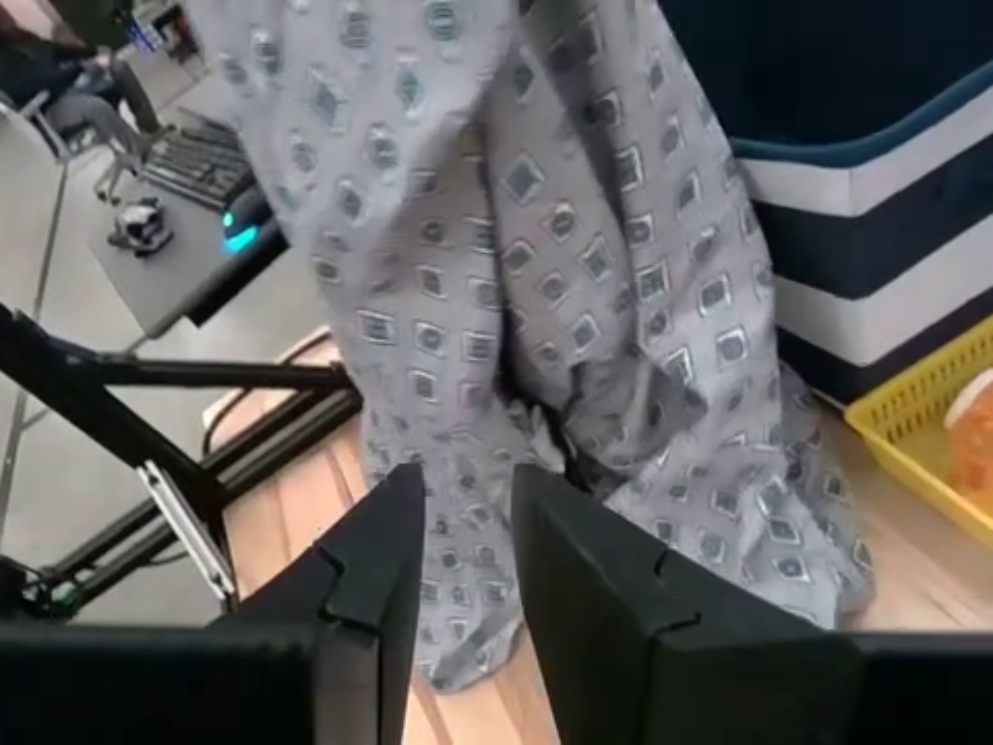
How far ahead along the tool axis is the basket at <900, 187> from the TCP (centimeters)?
21.9 cm ahead.
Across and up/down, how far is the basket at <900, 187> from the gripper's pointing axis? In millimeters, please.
Go 216 mm right and 29 mm up.
